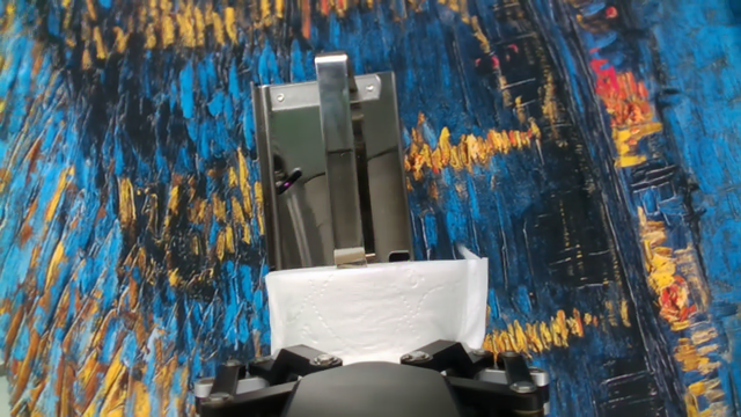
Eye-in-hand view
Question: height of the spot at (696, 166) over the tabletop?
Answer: 0 mm

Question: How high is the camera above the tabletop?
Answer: 373 mm

